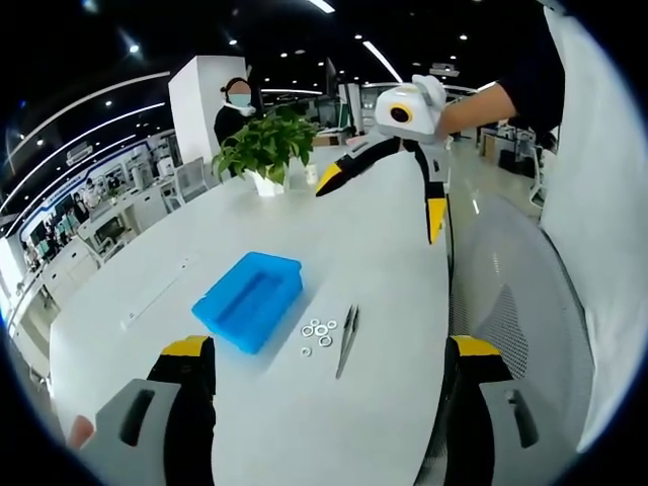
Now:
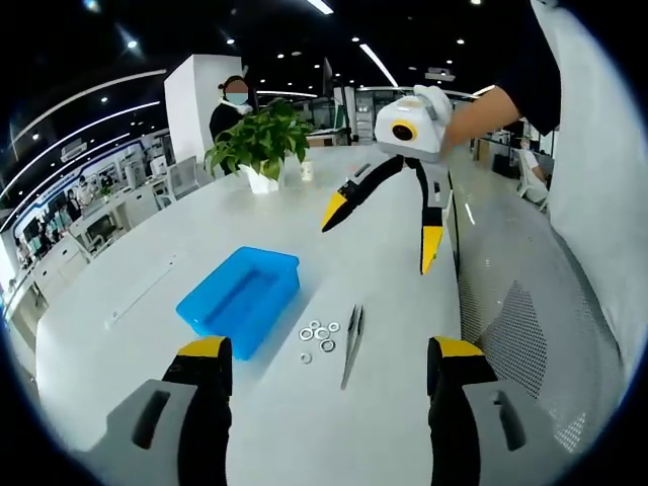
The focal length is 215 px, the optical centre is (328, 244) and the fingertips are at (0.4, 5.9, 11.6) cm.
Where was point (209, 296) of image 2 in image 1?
[221, 297]
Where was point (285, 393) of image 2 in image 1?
[287, 383]
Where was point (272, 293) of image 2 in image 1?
[278, 294]
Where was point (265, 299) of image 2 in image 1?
[272, 299]
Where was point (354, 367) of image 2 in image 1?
[348, 361]
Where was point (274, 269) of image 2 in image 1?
[280, 273]
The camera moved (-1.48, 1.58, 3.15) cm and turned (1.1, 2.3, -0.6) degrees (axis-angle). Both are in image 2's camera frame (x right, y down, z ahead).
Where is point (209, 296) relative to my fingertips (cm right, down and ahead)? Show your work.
Same point in image 1: (221, 297)
Lens distortion: too large to triangulate
Depth ≈ 28.8 cm
Right of the camera ≈ -18.4 cm
Down from the camera ≈ 8.0 cm
From the fingertips = (right, down, depth) - fingertips = (-18.4, 8.0, 28.8) - (0.4, 5.9, 11.6) = (-18.8, 2.1, 17.2) cm
Would the fingertips close on that exact spot? no
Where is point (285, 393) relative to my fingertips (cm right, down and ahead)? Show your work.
Same point in image 1: (287, 383)
Lens distortion: too large to triangulate
Depth ≈ 18.9 cm
Right of the camera ≈ -4.7 cm
Down from the camera ≈ 16.2 cm
From the fingertips = (right, down, depth) - fingertips = (-4.7, 16.2, 18.9) - (0.4, 5.9, 11.6) = (-5.1, 10.3, 7.3) cm
Would the fingertips close on that exact spot? no
